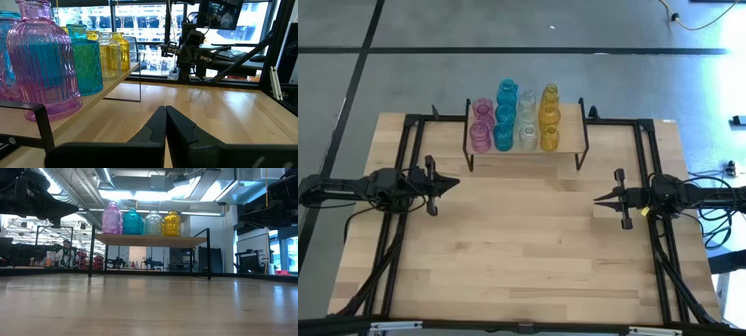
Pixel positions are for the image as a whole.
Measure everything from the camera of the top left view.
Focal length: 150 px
How far away does the ribbed pink vase @ column 42, row 65 sit from the point where this was shot? Answer in a sentence.
The ribbed pink vase @ column 42, row 65 is at a depth of 19.7 cm.
Range to point column 256, row 30? Answer in a sentence.
The estimated depth of point column 256, row 30 from the camera is 171.6 cm.
Is point column 249, row 30 nearer than 110 cm to the camera or not? (Y/N)
N
closer to camera: point column 171, row 95 or point column 65, row 87? Answer in a sentence.
Depth-wise, of point column 171, row 95 and point column 65, row 87, the nearer is point column 65, row 87.
How far does point column 99, row 57 lie from the point of view of this shot? Answer in a sentence.
Point column 99, row 57 lies at roughly 28.2 cm from the camera.
